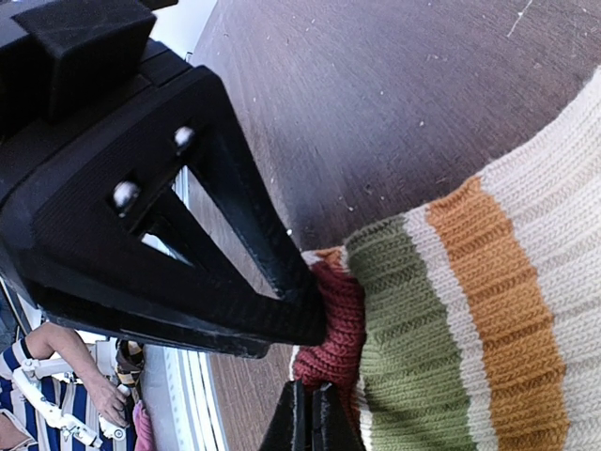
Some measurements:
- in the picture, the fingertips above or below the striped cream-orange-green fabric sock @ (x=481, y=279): below
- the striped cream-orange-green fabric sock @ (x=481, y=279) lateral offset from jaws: 3.6 cm to the right
